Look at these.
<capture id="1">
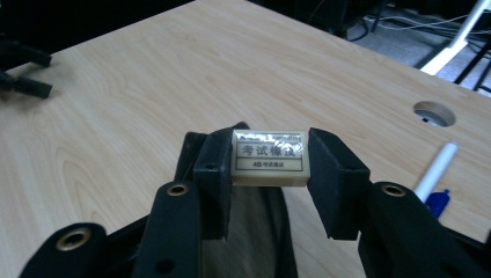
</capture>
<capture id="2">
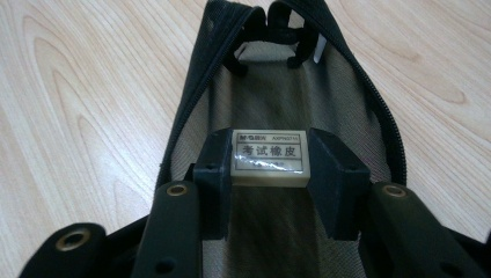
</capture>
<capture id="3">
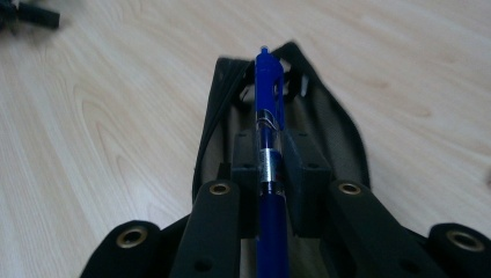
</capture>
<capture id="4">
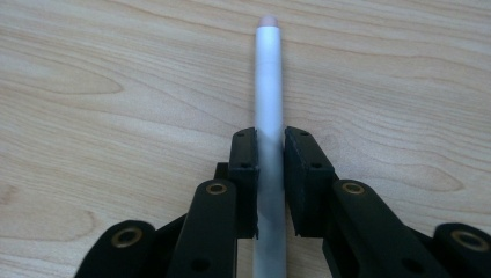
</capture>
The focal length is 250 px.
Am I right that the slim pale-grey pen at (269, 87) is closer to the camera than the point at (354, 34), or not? yes
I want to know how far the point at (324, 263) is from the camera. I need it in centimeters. About 10.0 cm from the camera.
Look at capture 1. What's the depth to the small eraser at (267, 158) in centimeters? Roughly 9.4 cm.
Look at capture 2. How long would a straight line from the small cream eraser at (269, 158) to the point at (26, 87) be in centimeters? It's about 21.5 cm.
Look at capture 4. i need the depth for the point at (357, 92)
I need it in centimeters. The camera is 12.3 cm from the point at (357, 92).
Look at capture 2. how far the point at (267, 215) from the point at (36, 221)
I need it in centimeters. Around 15.3 cm, point to point.
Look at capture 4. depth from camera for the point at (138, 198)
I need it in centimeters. Close to 11.0 cm.
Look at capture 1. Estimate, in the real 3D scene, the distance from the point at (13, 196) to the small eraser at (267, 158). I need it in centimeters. I get 32.3 cm.
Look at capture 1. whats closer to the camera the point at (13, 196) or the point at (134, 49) The point at (13, 196) is closest.
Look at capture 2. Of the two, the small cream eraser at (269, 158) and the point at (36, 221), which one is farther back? I'd go with the point at (36, 221).
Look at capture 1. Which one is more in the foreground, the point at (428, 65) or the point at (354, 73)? It looks like the point at (354, 73) is nearer.
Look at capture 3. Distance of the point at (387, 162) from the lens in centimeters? It's roughly 19.4 cm from the lens.
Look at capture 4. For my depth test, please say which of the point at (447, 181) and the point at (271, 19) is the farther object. The point at (271, 19) is deeper.
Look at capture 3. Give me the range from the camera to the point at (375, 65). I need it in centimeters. Looks like 23.8 cm.
